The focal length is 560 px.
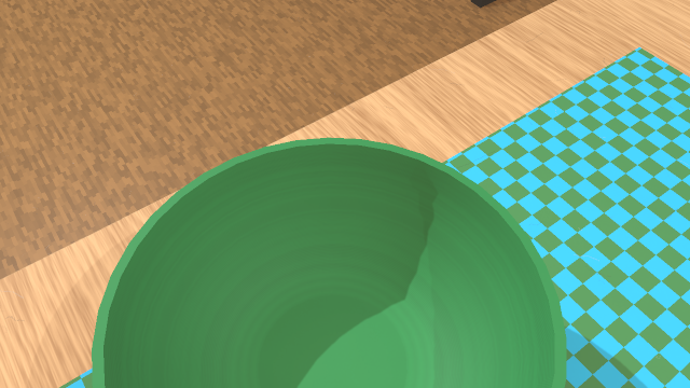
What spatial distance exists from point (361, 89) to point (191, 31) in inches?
21.60

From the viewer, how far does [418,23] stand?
65.18 inches

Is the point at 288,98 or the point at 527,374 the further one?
the point at 288,98

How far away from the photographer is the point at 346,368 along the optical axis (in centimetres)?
18.8

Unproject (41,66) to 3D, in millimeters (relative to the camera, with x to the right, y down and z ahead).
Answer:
(-828, -349, 1535)

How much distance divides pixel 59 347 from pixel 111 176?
3.893ft

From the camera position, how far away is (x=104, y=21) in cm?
166.1

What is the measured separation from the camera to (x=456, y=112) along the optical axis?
0.269m

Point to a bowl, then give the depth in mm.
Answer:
(330, 280), 208 mm

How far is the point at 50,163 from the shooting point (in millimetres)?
1320

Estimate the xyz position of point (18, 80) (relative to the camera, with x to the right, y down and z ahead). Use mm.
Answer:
(-869, -303, 1499)

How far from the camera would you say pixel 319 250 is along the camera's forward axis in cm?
21.0

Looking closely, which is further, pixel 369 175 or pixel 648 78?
pixel 648 78

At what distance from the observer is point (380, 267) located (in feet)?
0.681

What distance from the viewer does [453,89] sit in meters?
0.279

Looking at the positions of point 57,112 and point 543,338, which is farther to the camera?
point 57,112

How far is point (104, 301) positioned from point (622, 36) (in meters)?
0.288

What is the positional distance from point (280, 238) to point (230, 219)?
0.068 feet
